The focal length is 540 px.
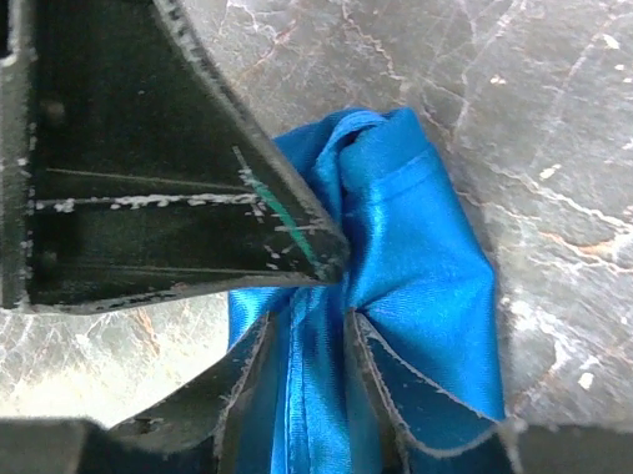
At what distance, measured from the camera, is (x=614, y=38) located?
13.9cm

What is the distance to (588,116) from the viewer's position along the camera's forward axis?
0.458 feet

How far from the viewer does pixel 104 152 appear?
10.3cm

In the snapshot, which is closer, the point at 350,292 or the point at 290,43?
the point at 350,292

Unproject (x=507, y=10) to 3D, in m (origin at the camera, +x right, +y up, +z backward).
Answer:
(0.053, 0.063, -0.153)

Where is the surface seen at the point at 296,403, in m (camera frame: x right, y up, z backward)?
(-0.006, -0.048, -0.152)

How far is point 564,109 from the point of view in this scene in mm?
142

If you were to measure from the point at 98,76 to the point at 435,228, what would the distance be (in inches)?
3.42

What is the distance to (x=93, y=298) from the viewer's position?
0.364 ft

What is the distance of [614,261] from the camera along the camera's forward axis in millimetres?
132

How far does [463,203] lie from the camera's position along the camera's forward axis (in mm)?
151

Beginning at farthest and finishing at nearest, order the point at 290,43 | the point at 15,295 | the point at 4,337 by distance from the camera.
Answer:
the point at 4,337
the point at 290,43
the point at 15,295

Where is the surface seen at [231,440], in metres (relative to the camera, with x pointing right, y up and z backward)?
(-0.011, -0.026, -0.068)

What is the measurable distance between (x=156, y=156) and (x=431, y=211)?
0.07 meters

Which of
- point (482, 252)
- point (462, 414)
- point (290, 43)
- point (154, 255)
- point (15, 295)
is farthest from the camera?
point (290, 43)

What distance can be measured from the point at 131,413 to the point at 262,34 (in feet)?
0.47

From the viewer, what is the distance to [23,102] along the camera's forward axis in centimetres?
8.4

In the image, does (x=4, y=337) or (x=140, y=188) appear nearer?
(x=140, y=188)

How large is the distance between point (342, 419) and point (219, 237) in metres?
0.06

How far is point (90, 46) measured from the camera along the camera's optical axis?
0.303ft

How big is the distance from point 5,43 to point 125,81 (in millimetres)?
21

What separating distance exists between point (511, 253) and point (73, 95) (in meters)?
0.11

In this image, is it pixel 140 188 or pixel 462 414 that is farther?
pixel 140 188
